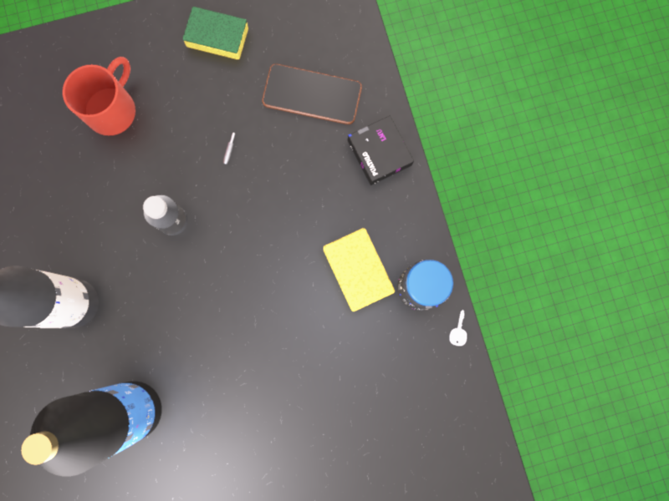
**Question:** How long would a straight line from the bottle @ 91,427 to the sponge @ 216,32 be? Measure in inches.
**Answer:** about 24.8in

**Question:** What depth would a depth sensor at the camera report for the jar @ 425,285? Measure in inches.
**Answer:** about 33.5in

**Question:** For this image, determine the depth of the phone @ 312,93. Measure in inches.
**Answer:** about 38.8in

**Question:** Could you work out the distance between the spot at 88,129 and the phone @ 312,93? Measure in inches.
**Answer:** about 14.4in

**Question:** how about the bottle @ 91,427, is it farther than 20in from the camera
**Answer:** yep

